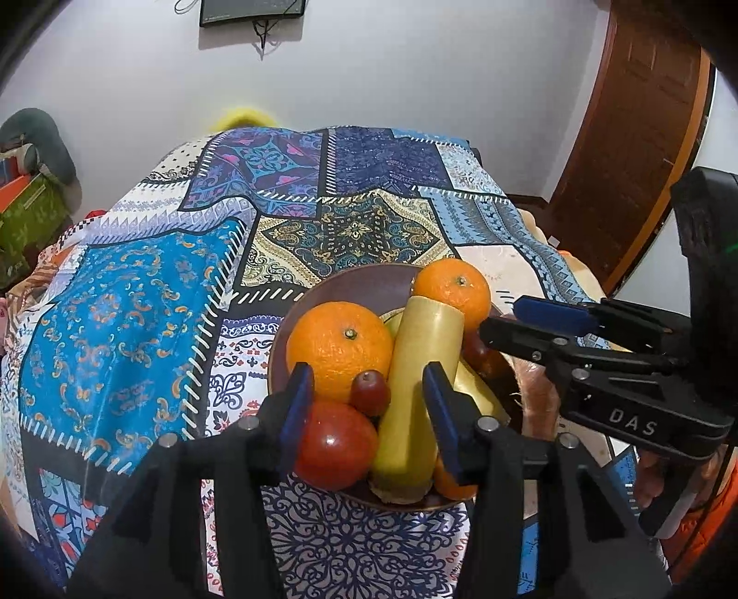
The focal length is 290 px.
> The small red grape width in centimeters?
2.1 cm.
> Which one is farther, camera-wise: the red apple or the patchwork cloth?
The patchwork cloth.
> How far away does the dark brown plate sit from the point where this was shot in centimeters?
23.1 cm.
